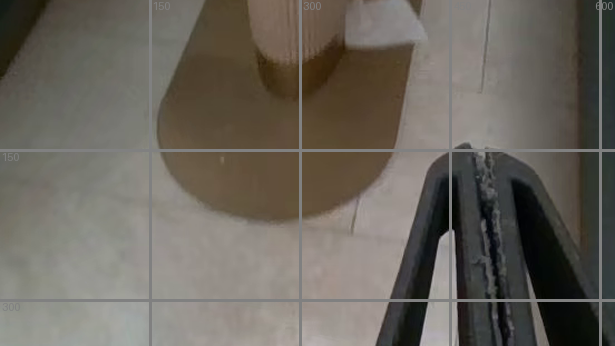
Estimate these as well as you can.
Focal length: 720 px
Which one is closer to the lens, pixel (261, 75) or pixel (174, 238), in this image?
pixel (174, 238)
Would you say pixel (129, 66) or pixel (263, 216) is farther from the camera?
pixel (129, 66)
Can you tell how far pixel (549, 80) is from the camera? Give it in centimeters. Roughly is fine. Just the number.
124
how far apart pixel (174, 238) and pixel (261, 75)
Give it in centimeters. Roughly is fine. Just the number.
33
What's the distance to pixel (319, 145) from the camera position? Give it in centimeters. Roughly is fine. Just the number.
117
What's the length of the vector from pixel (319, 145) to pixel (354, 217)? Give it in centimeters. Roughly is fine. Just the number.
14
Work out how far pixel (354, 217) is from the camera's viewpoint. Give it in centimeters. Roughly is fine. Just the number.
110
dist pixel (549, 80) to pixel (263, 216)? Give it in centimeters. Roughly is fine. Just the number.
56
